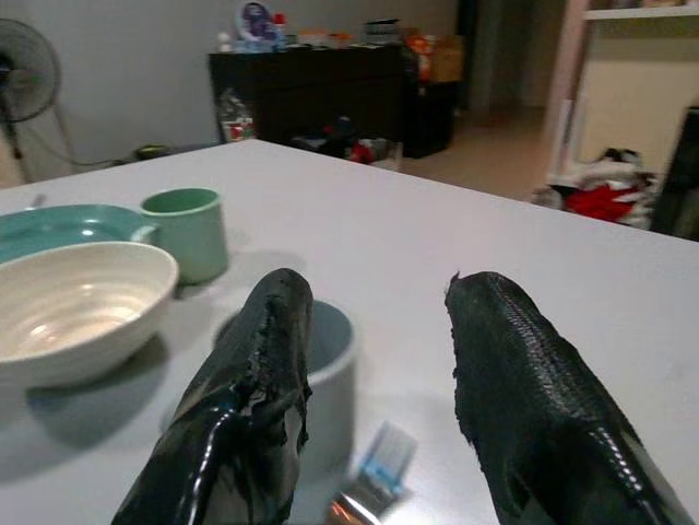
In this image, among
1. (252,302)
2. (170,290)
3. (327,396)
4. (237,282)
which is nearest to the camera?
(252,302)

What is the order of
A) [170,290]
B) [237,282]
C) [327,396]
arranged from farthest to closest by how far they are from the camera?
1. [237,282]
2. [170,290]
3. [327,396]

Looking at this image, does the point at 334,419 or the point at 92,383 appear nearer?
the point at 334,419

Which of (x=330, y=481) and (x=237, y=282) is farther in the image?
(x=237, y=282)

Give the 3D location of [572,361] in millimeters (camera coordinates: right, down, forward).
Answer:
(33, 15, 65)

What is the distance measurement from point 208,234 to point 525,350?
0.410 m

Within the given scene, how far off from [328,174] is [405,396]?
56.7 centimetres

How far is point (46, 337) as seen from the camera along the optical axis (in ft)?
1.178

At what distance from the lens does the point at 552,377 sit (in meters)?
0.063

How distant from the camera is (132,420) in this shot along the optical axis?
0.310 metres

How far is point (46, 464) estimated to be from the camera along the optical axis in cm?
28.4

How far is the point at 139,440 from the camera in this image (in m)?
0.296

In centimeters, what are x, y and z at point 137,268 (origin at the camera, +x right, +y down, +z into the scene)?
(-18.3, 0.9, 38.4)

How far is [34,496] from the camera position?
26.6 cm

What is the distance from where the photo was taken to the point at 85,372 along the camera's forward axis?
11.54 inches

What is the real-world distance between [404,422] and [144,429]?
0.178m

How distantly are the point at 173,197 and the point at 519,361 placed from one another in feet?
1.522

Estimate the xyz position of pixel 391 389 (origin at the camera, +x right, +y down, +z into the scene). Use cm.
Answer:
(3.2, 9.8, 32.9)

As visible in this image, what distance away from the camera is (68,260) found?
0.381 m

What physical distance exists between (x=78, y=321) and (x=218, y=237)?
0.148m

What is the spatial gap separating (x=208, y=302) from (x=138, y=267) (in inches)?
3.10

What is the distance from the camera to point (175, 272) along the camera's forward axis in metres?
0.347

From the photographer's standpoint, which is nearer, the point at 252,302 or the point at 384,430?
the point at 252,302
